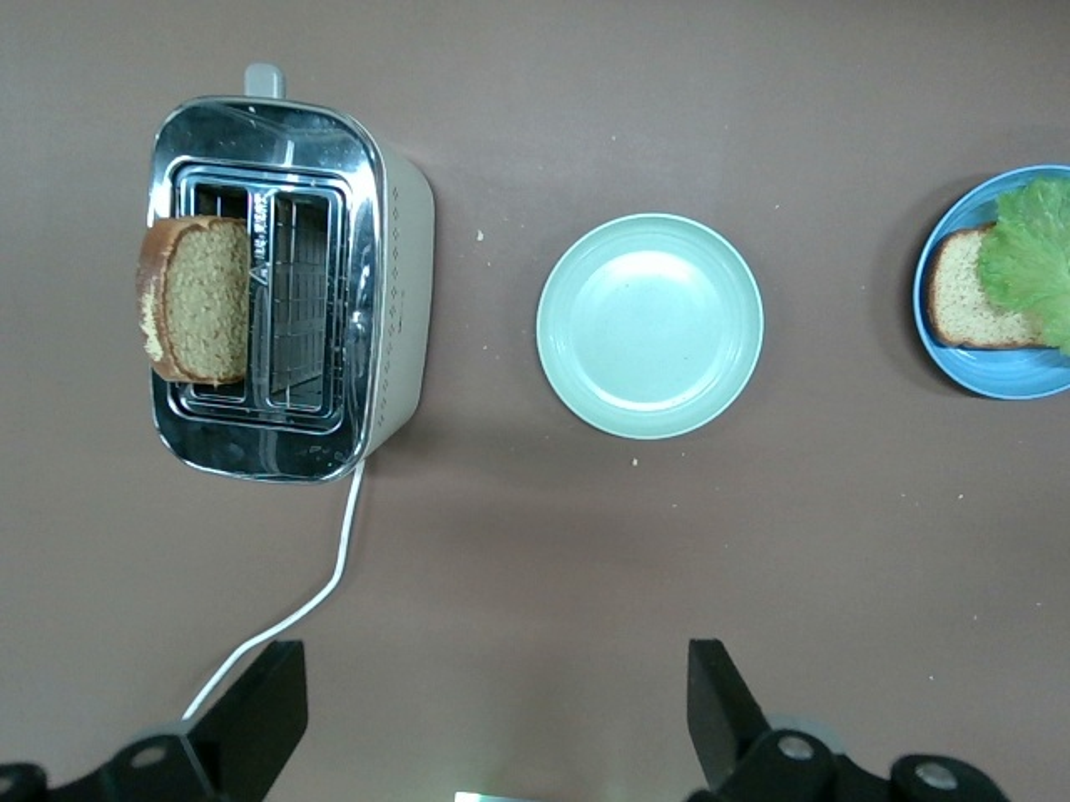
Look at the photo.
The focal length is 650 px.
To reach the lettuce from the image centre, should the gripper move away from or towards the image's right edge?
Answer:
towards
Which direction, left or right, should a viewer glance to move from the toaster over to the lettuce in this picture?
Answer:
right
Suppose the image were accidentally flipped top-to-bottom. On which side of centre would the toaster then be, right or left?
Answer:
left
